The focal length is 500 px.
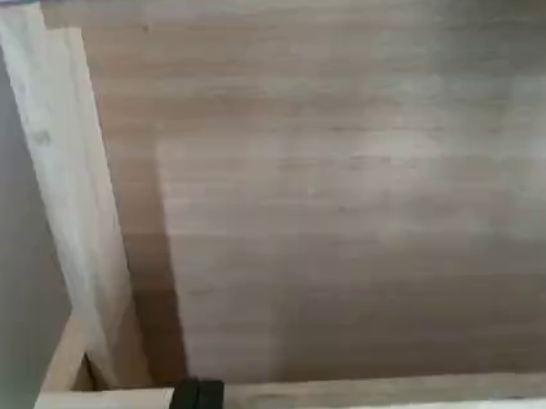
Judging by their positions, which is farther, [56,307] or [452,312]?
[56,307]

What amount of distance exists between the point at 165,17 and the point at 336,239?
0.12 metres

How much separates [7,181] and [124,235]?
0.16 metres

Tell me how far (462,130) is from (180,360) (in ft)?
0.55

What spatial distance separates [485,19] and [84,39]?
0.15 meters

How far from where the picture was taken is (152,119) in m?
0.20

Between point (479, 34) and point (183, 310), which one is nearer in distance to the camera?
point (479, 34)

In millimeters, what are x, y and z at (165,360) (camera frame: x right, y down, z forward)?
(-54, 79, 245)

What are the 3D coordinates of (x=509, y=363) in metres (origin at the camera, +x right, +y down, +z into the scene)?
(0.121, 0.082, 0.261)

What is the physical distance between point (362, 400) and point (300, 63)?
0.408 ft

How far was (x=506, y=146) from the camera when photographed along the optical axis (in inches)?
8.46

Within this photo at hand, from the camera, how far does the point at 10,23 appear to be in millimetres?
138

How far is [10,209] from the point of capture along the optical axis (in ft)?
1.11

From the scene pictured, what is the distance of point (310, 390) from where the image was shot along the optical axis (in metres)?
0.17

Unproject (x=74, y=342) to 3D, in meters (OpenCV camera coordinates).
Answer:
(-0.077, 0.054, 0.186)

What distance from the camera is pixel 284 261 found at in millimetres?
229

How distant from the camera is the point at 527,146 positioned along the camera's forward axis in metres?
0.21

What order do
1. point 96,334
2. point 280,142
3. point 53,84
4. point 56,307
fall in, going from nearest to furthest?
point 53,84 → point 96,334 → point 280,142 → point 56,307

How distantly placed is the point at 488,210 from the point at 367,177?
0.06 metres

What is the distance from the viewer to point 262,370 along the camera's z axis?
25.3 centimetres

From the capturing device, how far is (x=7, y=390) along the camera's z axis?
41.2 cm

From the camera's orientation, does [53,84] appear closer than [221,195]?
Yes

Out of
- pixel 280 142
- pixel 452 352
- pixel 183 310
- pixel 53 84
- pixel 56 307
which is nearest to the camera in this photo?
pixel 53 84
